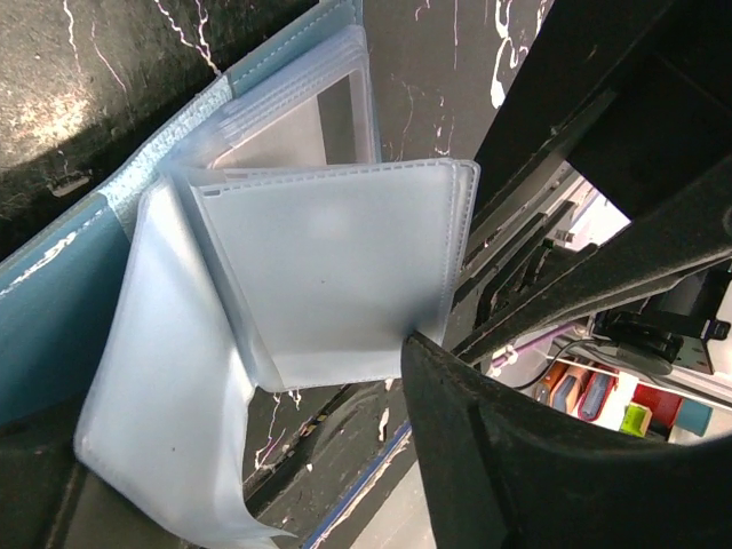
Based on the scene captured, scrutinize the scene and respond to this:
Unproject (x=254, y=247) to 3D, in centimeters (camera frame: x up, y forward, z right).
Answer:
(0.6, 11.2, -2.6)

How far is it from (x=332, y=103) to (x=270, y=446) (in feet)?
0.451

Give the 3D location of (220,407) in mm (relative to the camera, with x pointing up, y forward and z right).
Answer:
(-37, 132, -40)

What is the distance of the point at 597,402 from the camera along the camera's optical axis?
758 millimetres

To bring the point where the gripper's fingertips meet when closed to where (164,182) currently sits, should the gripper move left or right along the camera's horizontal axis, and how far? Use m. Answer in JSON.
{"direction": "left", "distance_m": 0.025}

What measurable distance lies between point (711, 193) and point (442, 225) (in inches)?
2.00

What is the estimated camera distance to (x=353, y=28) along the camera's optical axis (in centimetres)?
15.4

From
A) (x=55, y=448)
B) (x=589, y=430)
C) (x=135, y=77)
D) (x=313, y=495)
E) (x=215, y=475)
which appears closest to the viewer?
(x=55, y=448)

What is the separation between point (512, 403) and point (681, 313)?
35.0 centimetres

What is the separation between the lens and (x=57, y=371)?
0.326 ft

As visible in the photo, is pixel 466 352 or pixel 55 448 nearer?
pixel 55 448

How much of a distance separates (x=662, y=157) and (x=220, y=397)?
13.3 cm

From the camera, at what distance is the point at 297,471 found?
0.238m

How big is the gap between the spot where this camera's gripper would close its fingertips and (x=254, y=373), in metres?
0.019

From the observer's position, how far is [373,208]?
107 millimetres

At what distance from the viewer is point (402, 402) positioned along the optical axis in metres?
0.326

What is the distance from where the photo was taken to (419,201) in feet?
0.352

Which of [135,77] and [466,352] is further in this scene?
[466,352]

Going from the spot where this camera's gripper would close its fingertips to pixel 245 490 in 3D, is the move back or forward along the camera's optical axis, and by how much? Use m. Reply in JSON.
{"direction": "forward", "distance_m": 0.051}

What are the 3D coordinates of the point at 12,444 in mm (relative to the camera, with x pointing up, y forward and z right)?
(-21, 57, -44)

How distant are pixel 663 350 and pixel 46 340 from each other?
1.342ft

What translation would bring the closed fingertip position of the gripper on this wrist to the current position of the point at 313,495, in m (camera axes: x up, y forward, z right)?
(-0.099, 0.112, -0.009)

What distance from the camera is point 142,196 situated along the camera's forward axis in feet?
0.328

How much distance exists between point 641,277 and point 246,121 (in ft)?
0.322

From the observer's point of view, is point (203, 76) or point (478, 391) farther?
point (203, 76)

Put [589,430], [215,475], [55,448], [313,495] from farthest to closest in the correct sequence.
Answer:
[313,495] > [215,475] > [589,430] > [55,448]

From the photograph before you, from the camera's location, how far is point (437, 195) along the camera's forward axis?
10.7 centimetres
